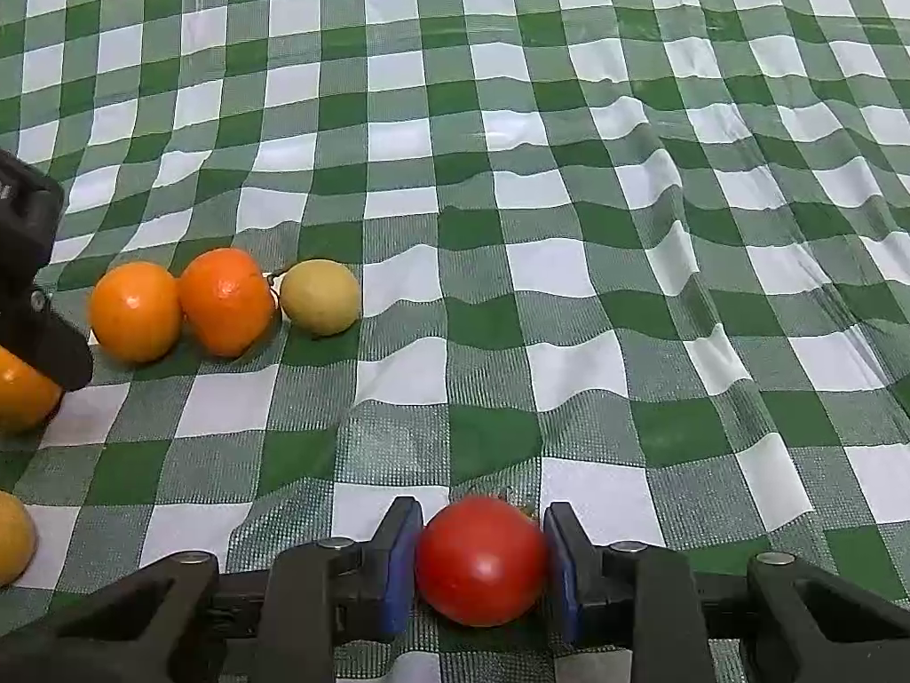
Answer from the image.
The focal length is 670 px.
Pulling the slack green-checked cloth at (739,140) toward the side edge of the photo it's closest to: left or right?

right

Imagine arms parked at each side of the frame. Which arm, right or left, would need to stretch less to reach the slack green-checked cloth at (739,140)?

right

